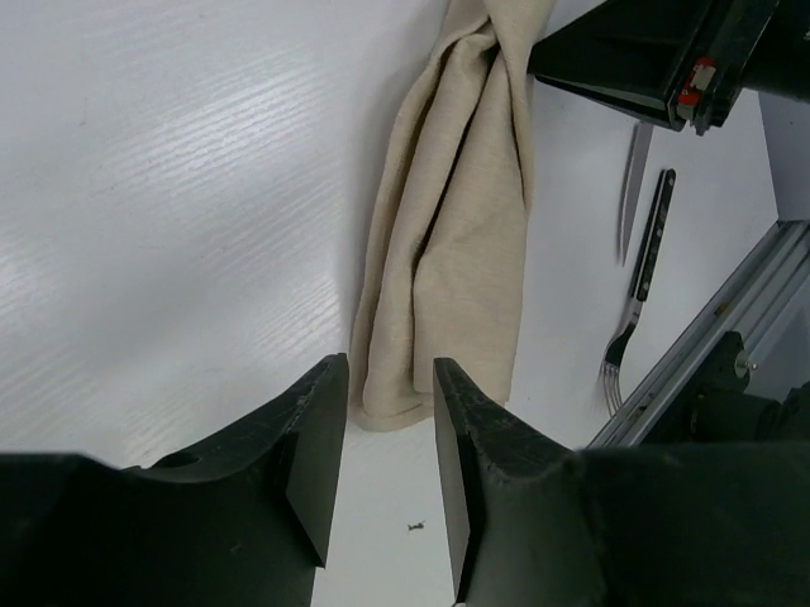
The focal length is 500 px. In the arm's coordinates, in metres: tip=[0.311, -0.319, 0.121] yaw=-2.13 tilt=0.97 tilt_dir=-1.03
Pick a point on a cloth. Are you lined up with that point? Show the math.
Cloth: pixel (446, 258)
Spot straight below the gripper: (273, 333)
Offset right in the picture ~ 0.080 m
Offset up in the picture ~ 0.036 m
Picture right, in the arm's axes = (cos(yaw), sin(yaw)) = (cos(-2.13), sin(-2.13)) = (-0.531, -0.848)
Picture up, in the arm's axes = (-sin(yaw), cos(yaw)) = (0.848, -0.531)
Move = offset right * picture right + offset up * picture up = 0.080 * (-0.531, -0.848) + 0.036 * (0.848, -0.531) = (-0.012, -0.087) m
New position = tip + move = (0.311, -0.319) + (-0.012, -0.087) = (0.299, -0.406) m
Length of the move = sqrt((-0.012)**2 + (-0.087)**2) = 0.088 m
Lined up (within 0.02 m)? 0.088 >= 0.02, so no
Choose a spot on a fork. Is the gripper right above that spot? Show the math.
Fork: pixel (651, 245)
Spot straight below the gripper: (273, 333)
Offset right in the picture ~ 0.307 m
Offset up in the picture ~ 0.051 m
Picture right, in the arm's axes = (cos(yaw), sin(yaw)) = (cos(-2.13), sin(-2.13)) = (-0.531, -0.848)
Picture up, in the arm's axes = (-sin(yaw), cos(yaw)) = (0.848, -0.531)
Move = offset right * picture right + offset up * picture up = 0.307 * (-0.531, -0.848) + 0.051 * (0.848, -0.531) = (-0.120, -0.287) m
New position = tip + move = (0.311, -0.319) + (-0.120, -0.287) = (0.191, -0.606) m
Length of the move = sqrt((-0.120)**2 + (-0.287)**2) = 0.311 m
Lined up (within 0.02 m)? 0.311 >= 0.02, so no
